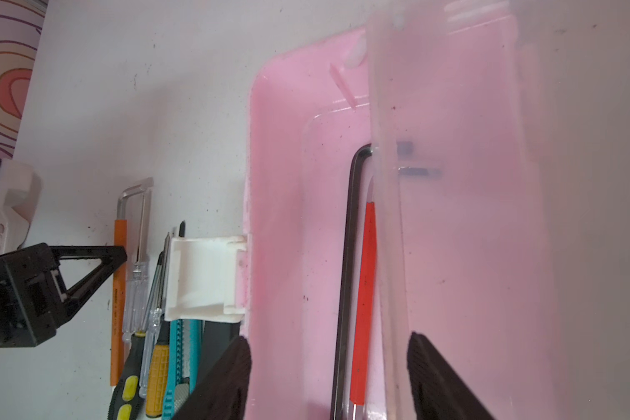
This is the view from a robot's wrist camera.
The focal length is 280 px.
Question: Test item: indicate whether the black hex key at [346, 266] is located left or right of the gripper.
Answer: right

Question: How much does the wrist need to advance for the fingertips to be even with the black hex key at [346, 266]? I need it in cm.
Answer: 10.2

Question: The white latch at [203, 276] — how far ahead of the fingertips along the approach axis? I need it in cm.
Answer: 8.1

